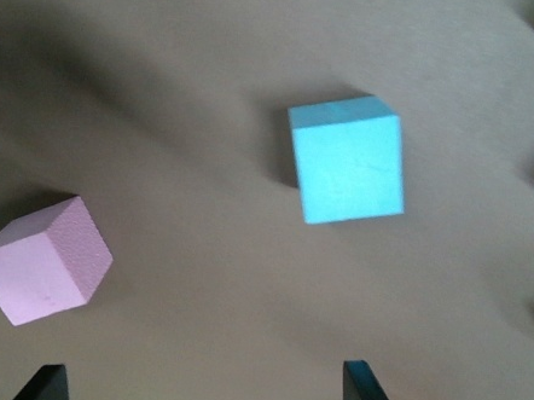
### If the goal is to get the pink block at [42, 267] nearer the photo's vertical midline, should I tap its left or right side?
left

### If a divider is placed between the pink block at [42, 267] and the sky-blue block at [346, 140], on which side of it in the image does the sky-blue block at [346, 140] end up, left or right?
right

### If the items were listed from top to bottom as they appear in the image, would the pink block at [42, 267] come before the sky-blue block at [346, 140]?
no

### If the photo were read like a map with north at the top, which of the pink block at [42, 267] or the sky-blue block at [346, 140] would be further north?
the sky-blue block

